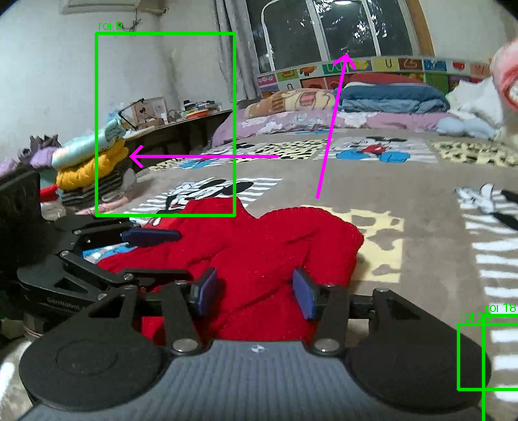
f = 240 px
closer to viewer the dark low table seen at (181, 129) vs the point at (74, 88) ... The point at (74, 88).
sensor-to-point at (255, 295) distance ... 125 millimetres.
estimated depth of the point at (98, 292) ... 119 millimetres.
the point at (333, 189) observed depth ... 362 millimetres.
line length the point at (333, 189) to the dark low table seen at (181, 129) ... 2127 millimetres.
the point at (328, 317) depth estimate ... 67 millimetres.
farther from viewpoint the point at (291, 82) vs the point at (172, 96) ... The point at (172, 96).
